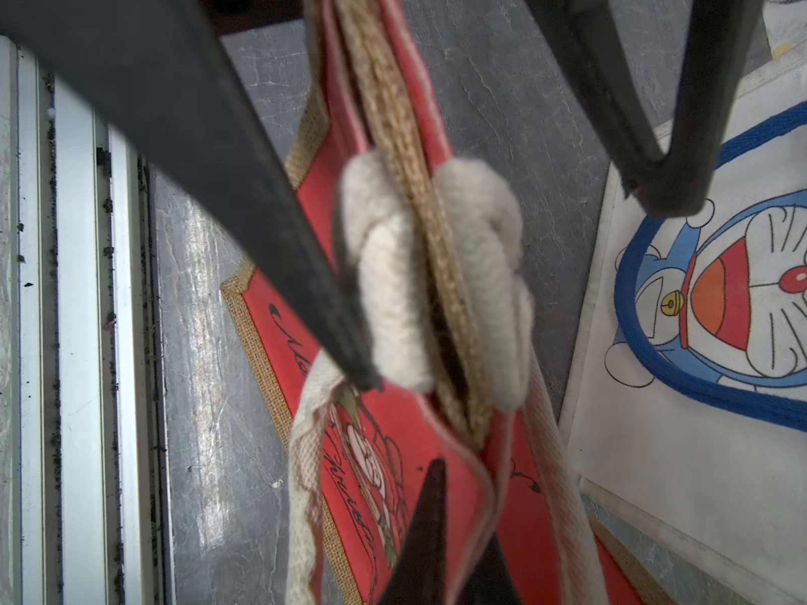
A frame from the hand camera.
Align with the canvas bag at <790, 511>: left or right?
right
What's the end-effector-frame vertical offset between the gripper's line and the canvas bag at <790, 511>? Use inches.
down 3
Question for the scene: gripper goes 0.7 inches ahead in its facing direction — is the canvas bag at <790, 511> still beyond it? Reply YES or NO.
YES
